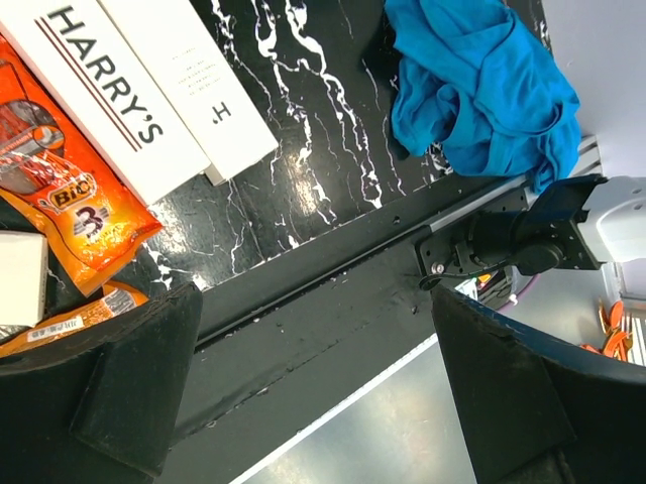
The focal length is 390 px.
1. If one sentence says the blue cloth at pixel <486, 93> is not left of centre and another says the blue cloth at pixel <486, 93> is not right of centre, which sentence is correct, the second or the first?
the first
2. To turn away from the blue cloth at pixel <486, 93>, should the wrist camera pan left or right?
left
